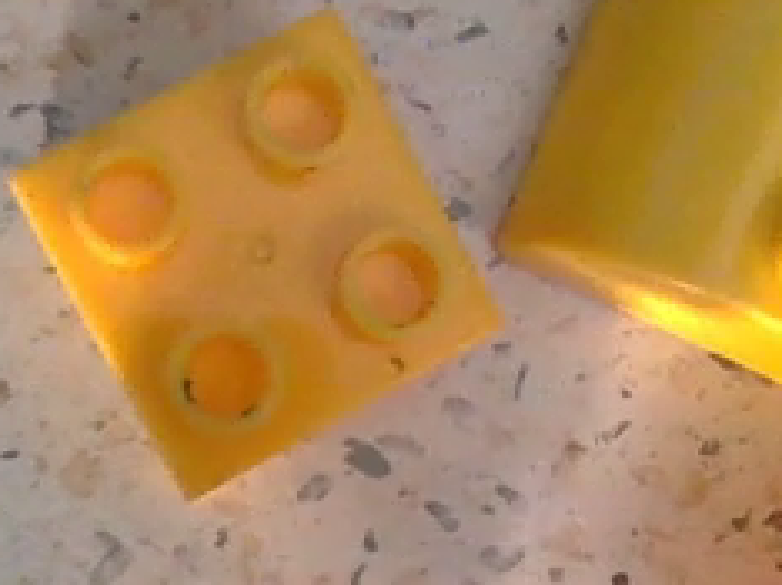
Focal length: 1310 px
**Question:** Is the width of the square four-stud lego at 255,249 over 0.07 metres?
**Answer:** no

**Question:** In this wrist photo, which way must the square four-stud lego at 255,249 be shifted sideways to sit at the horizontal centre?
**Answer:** right

